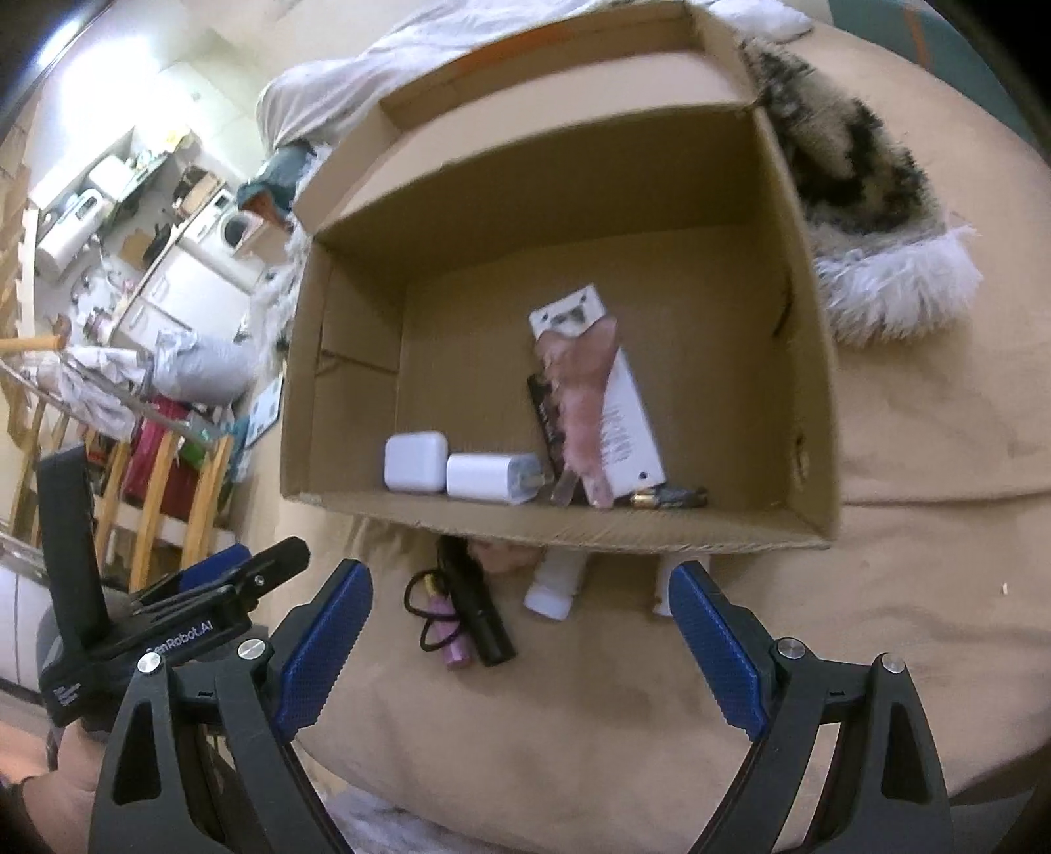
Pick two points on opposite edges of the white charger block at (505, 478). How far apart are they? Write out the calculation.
True span ≈ 5.7 cm
Edge pixels: (445, 478), (543, 478)
Span in pixels = 543 − 445 = 98 px
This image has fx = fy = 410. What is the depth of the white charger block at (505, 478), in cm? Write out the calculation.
Depth = focal length × true span / span in pixels = 410 × 5.7 / 98 = 23.8 cm
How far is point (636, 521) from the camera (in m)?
0.17
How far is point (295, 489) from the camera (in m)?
0.23
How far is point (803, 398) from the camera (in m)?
0.14
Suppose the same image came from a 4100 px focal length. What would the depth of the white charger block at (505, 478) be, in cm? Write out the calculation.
Depth = focal length × true span / span in pixels = 4100 × 5.7 / 98 = 238.5 cm
